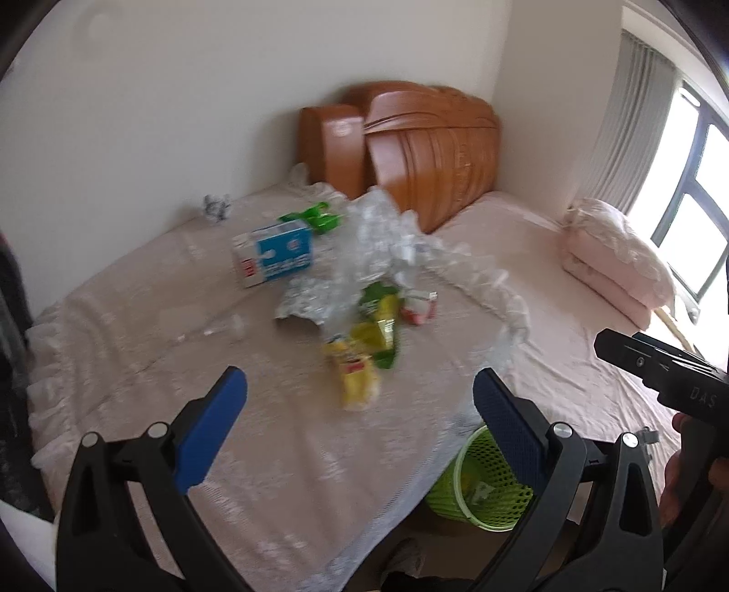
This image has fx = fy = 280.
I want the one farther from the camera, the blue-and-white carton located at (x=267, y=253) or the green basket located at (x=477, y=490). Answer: Of the blue-and-white carton located at (x=267, y=253) and the green basket located at (x=477, y=490), the one with the larger depth is the green basket.
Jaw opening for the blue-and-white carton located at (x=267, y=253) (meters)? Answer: To fit around the blue-and-white carton located at (x=267, y=253), the fingers should spread 0.072 meters.
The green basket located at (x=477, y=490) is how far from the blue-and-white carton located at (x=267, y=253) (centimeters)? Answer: The real-world distance between the blue-and-white carton located at (x=267, y=253) and the green basket located at (x=477, y=490) is approximately 77.0 centimeters.
